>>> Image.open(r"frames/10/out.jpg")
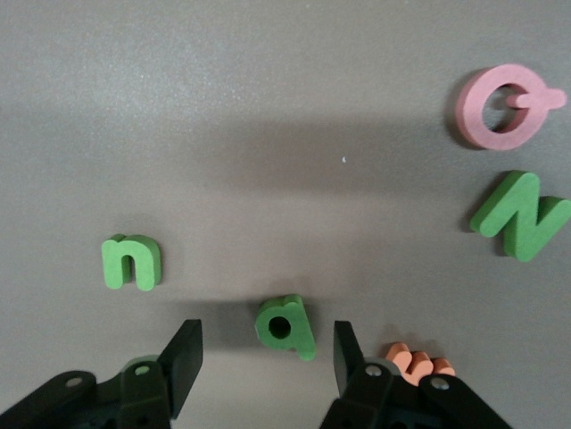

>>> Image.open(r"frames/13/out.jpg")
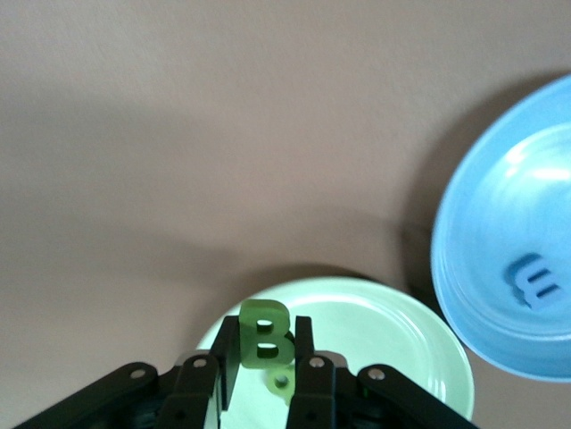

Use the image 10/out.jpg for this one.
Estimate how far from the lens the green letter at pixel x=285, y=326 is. About 16.8 centimeters.
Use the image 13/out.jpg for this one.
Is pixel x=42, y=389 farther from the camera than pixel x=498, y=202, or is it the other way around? Pixel x=42, y=389.
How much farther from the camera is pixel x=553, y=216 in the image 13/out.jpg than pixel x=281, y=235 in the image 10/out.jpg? 6.7 centimeters.
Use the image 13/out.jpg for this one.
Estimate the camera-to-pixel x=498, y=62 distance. About 20.4 centimeters.
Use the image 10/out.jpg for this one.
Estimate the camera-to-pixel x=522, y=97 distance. About 13.4 centimeters.
